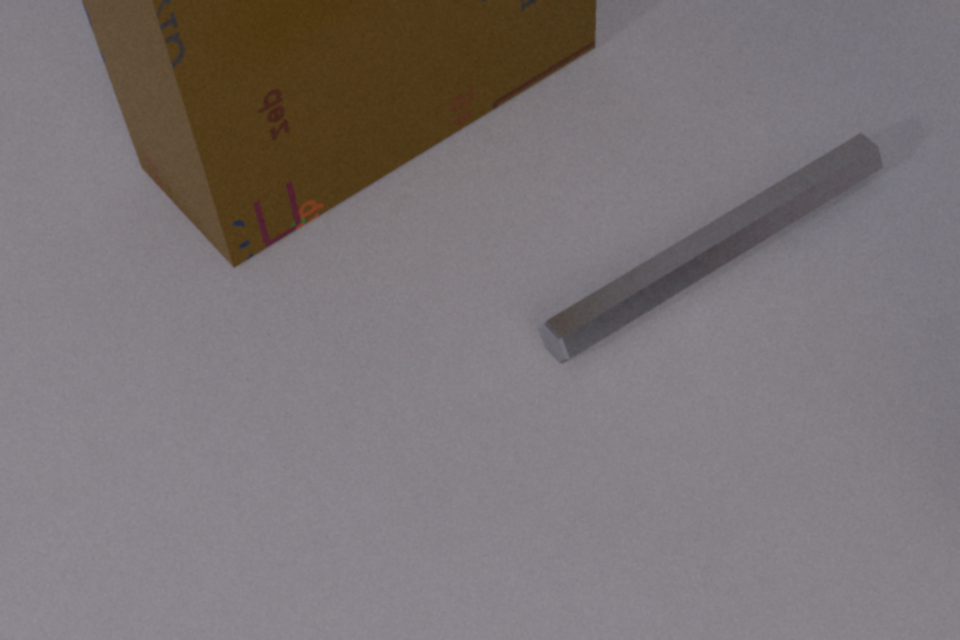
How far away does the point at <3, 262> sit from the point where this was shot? 27.3 centimeters
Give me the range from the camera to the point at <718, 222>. 26.0 centimeters
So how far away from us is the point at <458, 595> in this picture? 22.5 centimeters
